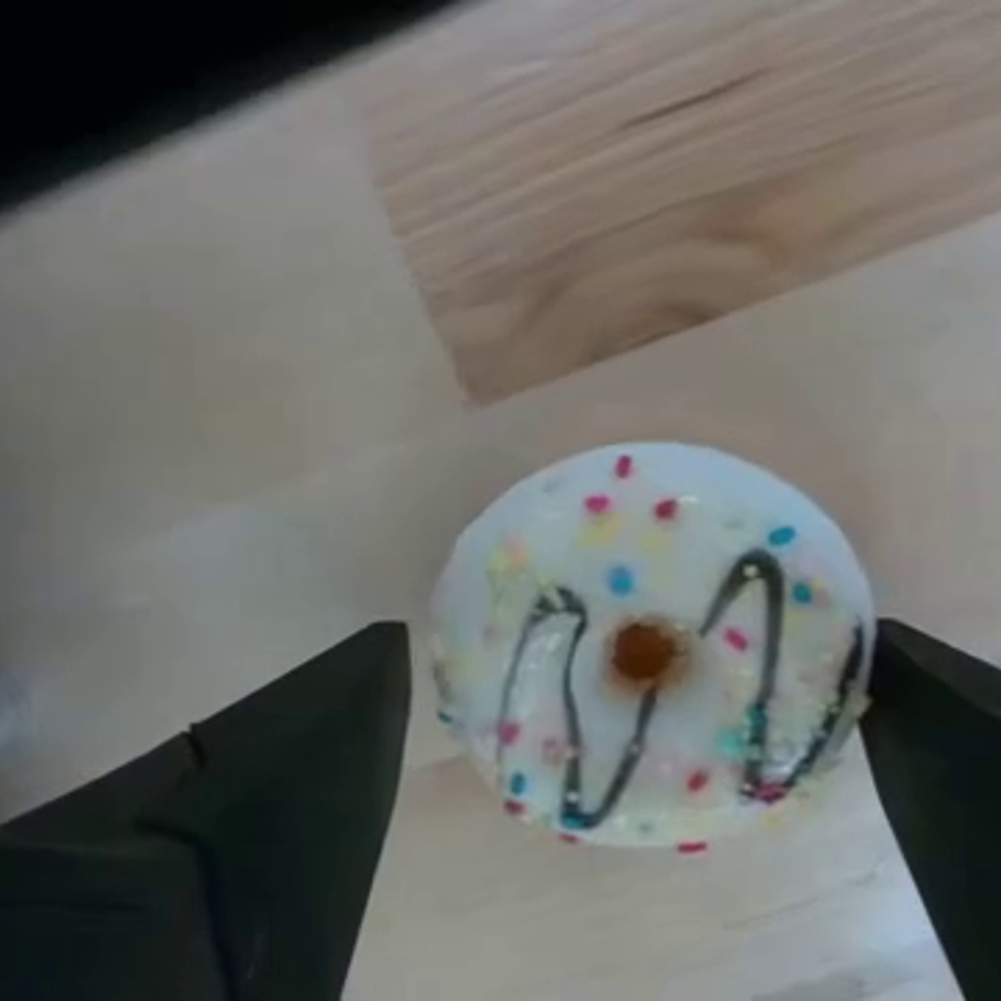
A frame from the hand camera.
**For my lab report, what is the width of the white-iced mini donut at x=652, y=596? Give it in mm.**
About 48 mm

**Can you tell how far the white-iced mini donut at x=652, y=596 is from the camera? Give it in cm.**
About 9.7 cm

